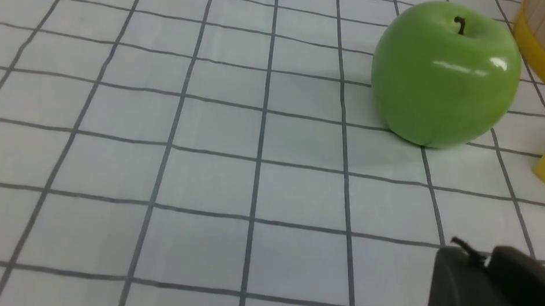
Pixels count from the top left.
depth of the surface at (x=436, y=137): 29.1 centimetres
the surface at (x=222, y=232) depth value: 24.1 centimetres
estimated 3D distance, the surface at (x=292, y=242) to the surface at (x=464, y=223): 9.4 centimetres
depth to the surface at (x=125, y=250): 22.5 centimetres
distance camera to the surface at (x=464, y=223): 27.0 centimetres
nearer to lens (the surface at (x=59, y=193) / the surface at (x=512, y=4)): the surface at (x=59, y=193)
